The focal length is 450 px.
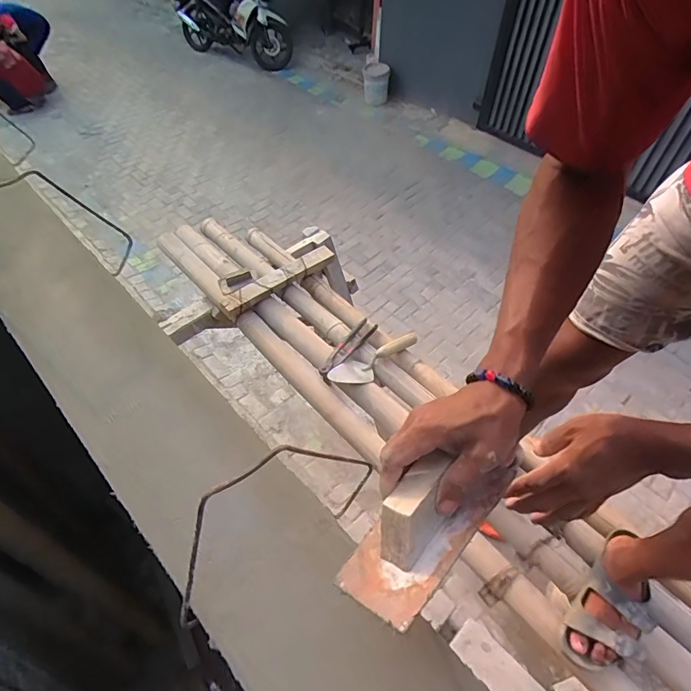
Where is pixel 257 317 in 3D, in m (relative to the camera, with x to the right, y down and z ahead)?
(-0.238, -0.076, 1.218)

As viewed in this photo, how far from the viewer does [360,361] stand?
44.77 inches

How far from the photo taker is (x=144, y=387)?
0.537m

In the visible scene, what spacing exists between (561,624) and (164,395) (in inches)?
30.34

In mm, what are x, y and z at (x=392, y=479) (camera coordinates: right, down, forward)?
(38, 108, 363)

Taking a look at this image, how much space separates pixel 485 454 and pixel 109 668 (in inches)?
67.99

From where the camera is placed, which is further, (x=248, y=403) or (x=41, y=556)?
(x=248, y=403)

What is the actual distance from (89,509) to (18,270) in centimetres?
110.8

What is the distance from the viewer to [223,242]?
4.634ft

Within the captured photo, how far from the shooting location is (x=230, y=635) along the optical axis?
0.393m

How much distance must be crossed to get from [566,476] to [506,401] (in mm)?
136

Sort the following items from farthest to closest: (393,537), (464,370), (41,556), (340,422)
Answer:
(464,370) → (41,556) → (340,422) → (393,537)

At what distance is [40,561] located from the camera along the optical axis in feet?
4.193

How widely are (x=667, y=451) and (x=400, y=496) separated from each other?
236 mm

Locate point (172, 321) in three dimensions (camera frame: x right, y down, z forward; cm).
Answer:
(-49.6, -6.9, 129.3)

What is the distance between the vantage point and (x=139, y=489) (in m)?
0.469

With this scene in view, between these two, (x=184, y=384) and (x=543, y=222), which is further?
(x=184, y=384)

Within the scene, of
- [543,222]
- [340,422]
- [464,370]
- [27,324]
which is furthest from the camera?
[464,370]

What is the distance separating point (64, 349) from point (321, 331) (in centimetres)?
71.1

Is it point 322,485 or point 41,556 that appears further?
point 322,485

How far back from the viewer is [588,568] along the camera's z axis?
850 millimetres

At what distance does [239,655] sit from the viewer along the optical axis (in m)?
0.382

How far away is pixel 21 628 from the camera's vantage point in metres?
1.250
